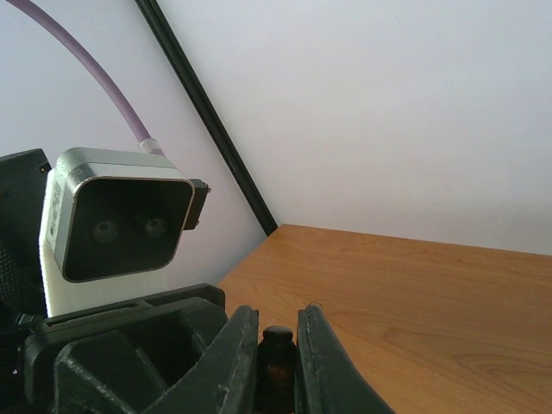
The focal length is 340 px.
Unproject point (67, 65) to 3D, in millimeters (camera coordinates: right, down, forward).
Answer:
(-388, -260, 620)

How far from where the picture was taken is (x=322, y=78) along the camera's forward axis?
53.1 cm

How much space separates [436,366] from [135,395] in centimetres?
39.8

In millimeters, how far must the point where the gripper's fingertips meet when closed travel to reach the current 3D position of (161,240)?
66

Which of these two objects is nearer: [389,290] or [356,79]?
[356,79]

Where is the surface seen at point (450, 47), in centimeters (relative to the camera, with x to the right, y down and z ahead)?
(20.0, -18.2, 38.4)

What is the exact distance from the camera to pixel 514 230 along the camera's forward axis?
46.1 cm

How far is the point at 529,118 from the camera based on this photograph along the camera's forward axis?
14.68 inches

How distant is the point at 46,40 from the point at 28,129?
0.165 m

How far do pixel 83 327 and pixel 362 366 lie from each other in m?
0.399

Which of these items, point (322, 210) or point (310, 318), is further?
point (322, 210)

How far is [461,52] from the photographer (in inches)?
14.96

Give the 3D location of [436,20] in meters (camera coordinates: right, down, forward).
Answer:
(0.181, -0.210, 0.377)

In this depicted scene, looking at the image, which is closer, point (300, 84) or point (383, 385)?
point (383, 385)

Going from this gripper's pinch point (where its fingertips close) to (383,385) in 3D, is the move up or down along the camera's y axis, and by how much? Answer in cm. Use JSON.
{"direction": "down", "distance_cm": 18.1}

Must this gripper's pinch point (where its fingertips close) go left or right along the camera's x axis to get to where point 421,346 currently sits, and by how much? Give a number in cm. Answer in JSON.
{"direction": "right", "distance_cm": 18.1}

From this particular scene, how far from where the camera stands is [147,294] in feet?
0.512

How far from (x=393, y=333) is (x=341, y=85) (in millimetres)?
366

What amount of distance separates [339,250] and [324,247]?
39 mm

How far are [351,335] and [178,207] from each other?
16.63 inches

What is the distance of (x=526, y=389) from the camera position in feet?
1.099

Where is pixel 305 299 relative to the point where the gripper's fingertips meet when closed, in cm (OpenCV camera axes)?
(5.0, 13.0, 49.7)

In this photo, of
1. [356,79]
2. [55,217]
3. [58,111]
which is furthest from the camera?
[58,111]

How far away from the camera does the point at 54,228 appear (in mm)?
117

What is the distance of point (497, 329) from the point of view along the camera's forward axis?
0.398m

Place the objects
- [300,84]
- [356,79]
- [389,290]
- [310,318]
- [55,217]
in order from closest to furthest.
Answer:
1. [310,318]
2. [55,217]
3. [356,79]
4. [389,290]
5. [300,84]

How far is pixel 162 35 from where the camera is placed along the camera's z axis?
712mm
